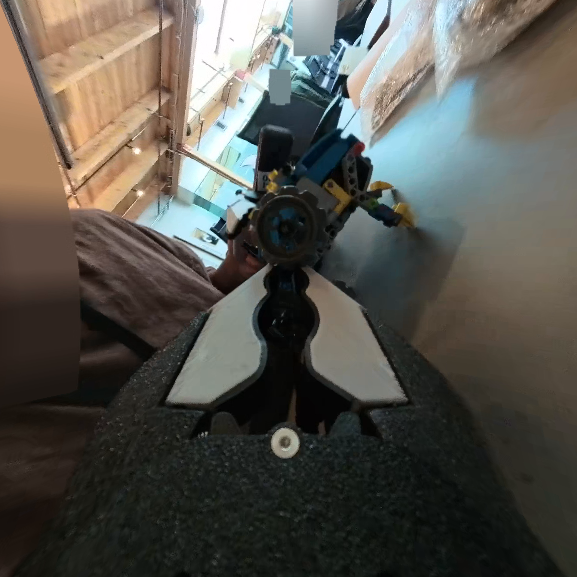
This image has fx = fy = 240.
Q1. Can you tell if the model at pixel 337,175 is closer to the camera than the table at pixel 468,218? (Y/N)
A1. N

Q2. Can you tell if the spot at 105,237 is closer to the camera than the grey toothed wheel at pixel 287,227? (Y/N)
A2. N

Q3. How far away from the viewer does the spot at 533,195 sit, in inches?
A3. 4.9in

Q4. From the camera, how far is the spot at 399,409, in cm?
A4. 6.2cm

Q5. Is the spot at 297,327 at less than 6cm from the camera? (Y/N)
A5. N

